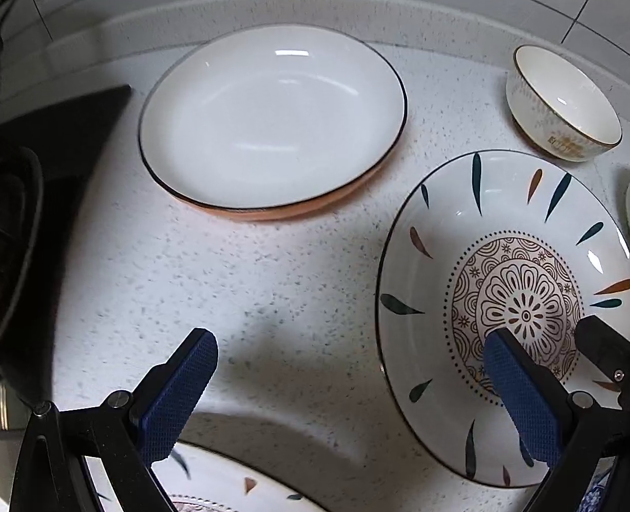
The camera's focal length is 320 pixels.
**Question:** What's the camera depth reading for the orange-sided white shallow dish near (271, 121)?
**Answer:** Close to 0.209 m.

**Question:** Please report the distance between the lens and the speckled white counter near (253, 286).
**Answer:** Close to 0.170 m.

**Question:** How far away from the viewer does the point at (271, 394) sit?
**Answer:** The point at (271, 394) sits about 0.152 m away.

